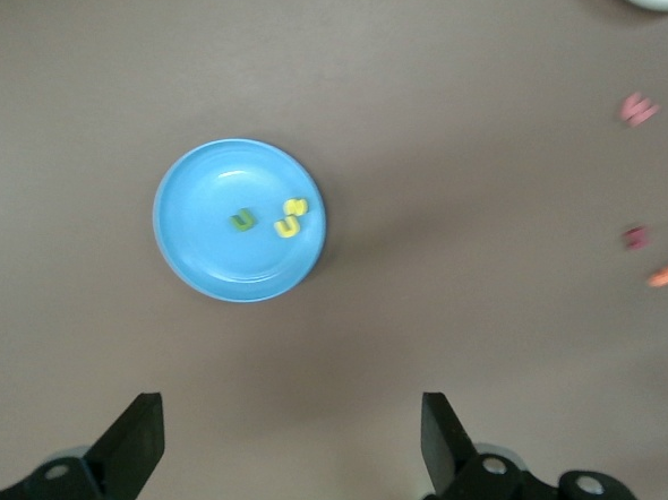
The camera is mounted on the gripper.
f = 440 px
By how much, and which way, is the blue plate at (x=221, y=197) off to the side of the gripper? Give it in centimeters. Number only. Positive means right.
-11.0
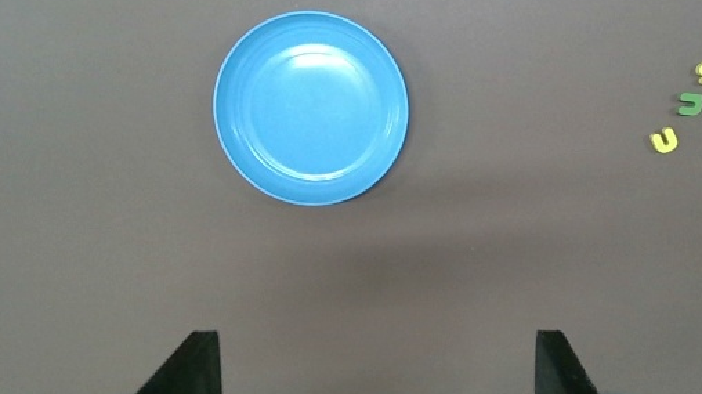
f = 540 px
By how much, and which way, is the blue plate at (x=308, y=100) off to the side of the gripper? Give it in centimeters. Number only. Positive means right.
-9.9
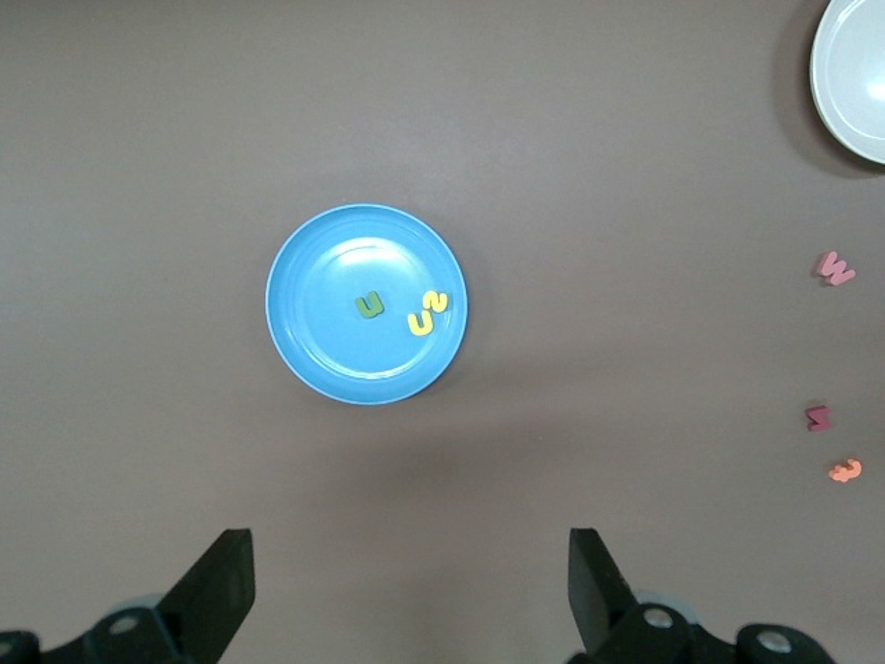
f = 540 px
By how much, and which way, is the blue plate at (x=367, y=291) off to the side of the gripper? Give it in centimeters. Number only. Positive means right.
-7.1
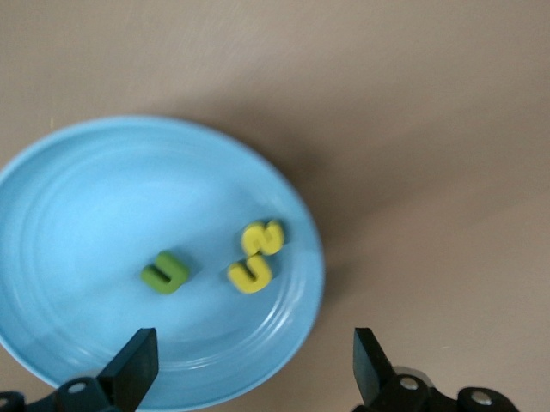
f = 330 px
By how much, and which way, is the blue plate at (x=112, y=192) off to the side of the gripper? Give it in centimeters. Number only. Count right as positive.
-8.7
